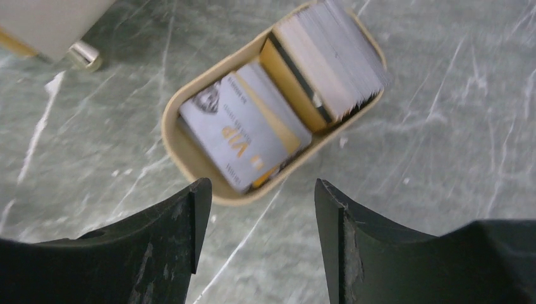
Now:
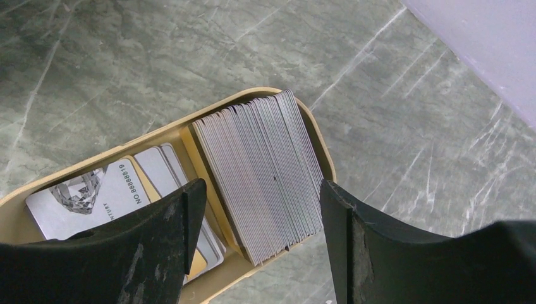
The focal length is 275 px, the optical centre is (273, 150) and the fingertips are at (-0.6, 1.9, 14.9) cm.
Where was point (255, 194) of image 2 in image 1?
[325, 67]
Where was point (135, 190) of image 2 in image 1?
[241, 94]
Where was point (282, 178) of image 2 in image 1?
[341, 54]
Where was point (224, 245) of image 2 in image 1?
[309, 129]
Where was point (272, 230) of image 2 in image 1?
[343, 91]
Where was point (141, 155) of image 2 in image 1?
[240, 70]
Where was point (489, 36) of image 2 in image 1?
out of view
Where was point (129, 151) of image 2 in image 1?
[231, 68]
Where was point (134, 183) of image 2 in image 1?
[240, 89]
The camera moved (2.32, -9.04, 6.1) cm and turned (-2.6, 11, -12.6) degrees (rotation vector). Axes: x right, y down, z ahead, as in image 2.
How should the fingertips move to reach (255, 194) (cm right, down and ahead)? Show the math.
Same point in image 1: (325, 67)
Lens distortion: small
Corrected for the turn = (325, 67) rotated by (2.6, -11, 12.6) degrees = (290, 63)
Disparity in y = 63 - 194 = -131 px
Pixels from centre = 63 - 150 = -87 px
Depth = (focal length * move down - pixels from centre * move ahead) / disparity = (275 * (-9.04) - (-87) * 6.1) / (-131) = (-2486 - (-530.7)) / (-131) = -1955.3 / (-131) = 14.9 cm
Right of the camera = (x - centre x) * depth / focal length = (255 - 273) * 14.9 / 275 = -1.0 cm
Down from the camera = (y - centre y) * depth / focal length = (194 - 150) * 14.9 / 275 = 2.4 cm
Offset = (right, down, depth) - fingertips = (-1.0, 2.4, 14.9) - (-0.6, 1.9, 14.9) = (-0.4, 0.5, 0.0) cm
Between the fingers? yes
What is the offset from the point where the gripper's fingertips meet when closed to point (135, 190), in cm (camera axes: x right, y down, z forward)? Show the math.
Same point in image 1: (241, 94)
Lens distortion: small
Corrected for the turn = (241, 94) rotated by (2.6, -11, 12.6) degrees = (201, 67)
Disparity in y = 67 - 190 = -123 px
Pixels from centre = 67 - 150 = -83 px
Depth = (focal length * move down - pixels from centre * move ahead) / disparity = (275 * (-9.04) - (-83) * 6.1) / (-123) = (-2486 - (-506.3)) / (-123) = -1979.7 / (-123) = 16.1 cm
Right of the camera = (x - centre x) * depth / focal length = (135 - 273) * 16.1 / 275 = -8.1 cm
Down from the camera = (y - centre y) * depth / focal length = (190 - 150) * 16.1 / 275 = 2.3 cm
Offset = (right, down, depth) - fingertips = (-8.1, 2.3, 16.1) - (-0.6, 1.9, 14.9) = (-7.5, 0.4, 1.2) cm
Between the fingers? no
